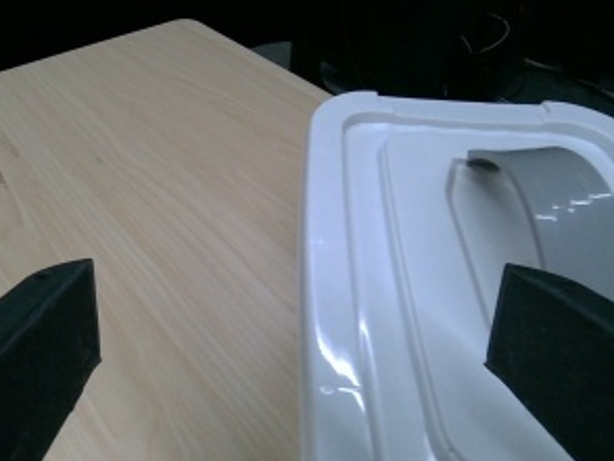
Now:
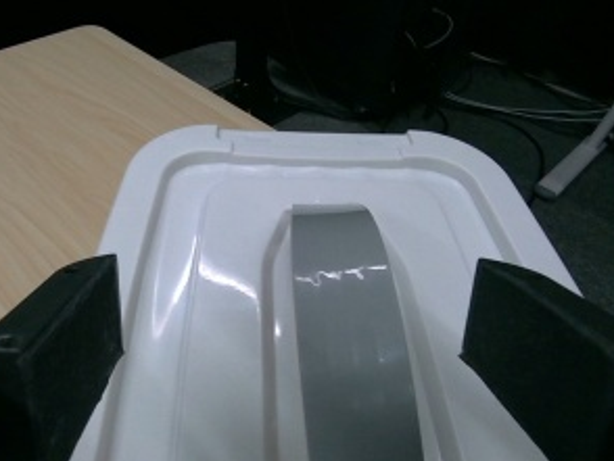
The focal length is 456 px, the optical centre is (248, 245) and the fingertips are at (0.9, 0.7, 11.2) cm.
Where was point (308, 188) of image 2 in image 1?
[466, 144]
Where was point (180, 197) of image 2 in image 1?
[357, 148]
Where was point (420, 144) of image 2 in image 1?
[558, 113]
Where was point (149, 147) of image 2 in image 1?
[324, 106]
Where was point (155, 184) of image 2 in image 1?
[339, 135]
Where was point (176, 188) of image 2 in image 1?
[352, 141]
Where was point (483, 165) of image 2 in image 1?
out of view
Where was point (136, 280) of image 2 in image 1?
[346, 212]
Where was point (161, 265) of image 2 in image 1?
[358, 202]
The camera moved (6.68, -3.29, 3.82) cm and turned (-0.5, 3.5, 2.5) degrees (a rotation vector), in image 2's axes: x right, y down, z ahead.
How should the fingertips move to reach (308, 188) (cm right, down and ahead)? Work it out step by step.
Match in image 1: (466, 144)
Lens distortion: small
Without the rotation = (466, 144) rotated by (0.5, -3.5, -2.5) degrees = (429, 134)
Disparity in x = 429 - 308 = 121 px
Pixels from centre = 429 - 248 = 181 px
Depth = (focal length * move right - pixels from centre * move ahead) / disparity = (456 * 6.68 - 181 * 3.82) / 121 = (3046.08 - 691.42) / 121 = 2354.66 / 121 = 19.5 cm
Right of the camera = (x - centre x) * depth / focal length = (308 - 248) * 19.5 / 456 = 2.6 cm
Down from the camera = (y - centre y) * depth / focal length = (188 - 245) * 19.5 / 456 = -2.4 cm
From the fingertips = (right, down, depth) - fingertips = (2.6, -2.4, 19.5) - (0.9, 0.7, 11.2) = (1.7, -3.1, 8.3) cm
Would the fingertips close on that exact spot? no
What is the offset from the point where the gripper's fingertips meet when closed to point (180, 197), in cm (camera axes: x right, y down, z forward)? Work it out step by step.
Match in image 1: (357, 148)
Lens distortion: small
Without the rotation = (357, 148) rotated by (0.5, -3.5, -2.5) degrees = (324, 141)
Disparity in x = 324 - 180 = 144 px
Pixels from centre = 324 - 248 = 76 px
Depth = (focal length * move right - pixels from centre * move ahead) / disparity = (456 * 6.68 - 76 * 3.82) / 144 = (3046.08 - 290.32) / 144 = 2755.76 / 144 = 19.1 cm
Right of the camera = (x - centre x) * depth / focal length = (180 - 248) * 19.1 / 456 = -2.8 cm
Down from the camera = (y - centre y) * depth / focal length = (197 - 245) * 19.1 / 456 = -2.0 cm
From the fingertips = (right, down, depth) - fingertips = (-2.8, -2.0, 19.1) - (0.9, 0.7, 11.2) = (-3.7, -2.7, 7.9) cm
Would the fingertips close on that exact spot? no
